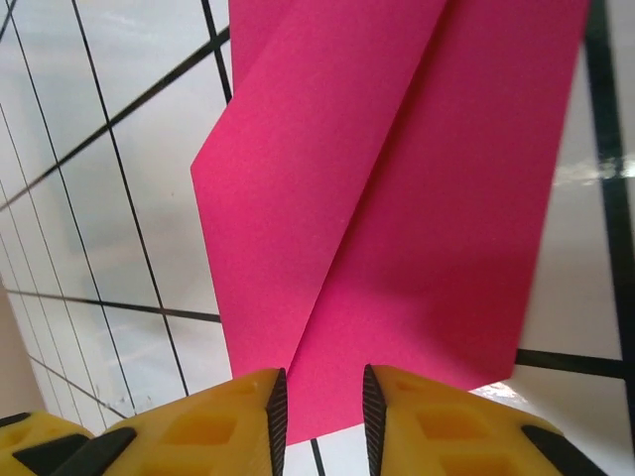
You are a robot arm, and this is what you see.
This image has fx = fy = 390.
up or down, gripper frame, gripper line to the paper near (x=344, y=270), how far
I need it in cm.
Up: 1.4 cm.
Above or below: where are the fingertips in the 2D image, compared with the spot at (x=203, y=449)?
Above.
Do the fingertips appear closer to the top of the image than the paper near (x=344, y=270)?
No.
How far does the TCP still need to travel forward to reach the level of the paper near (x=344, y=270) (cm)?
3.1 cm.
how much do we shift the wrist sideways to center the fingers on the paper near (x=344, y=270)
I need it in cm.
Right: 0.6 cm.
